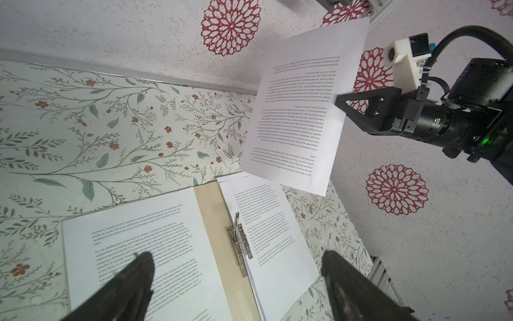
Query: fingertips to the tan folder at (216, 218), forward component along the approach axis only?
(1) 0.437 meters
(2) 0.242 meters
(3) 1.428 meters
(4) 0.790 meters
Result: 2
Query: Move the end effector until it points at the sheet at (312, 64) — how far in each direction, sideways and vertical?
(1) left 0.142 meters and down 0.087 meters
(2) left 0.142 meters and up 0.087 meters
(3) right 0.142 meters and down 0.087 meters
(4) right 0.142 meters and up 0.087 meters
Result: 4
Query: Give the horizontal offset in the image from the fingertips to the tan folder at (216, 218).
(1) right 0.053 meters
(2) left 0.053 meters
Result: 2
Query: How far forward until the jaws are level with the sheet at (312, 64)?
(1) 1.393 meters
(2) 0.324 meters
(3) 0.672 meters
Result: 2
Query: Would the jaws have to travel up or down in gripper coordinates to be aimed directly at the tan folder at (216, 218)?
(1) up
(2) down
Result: 2
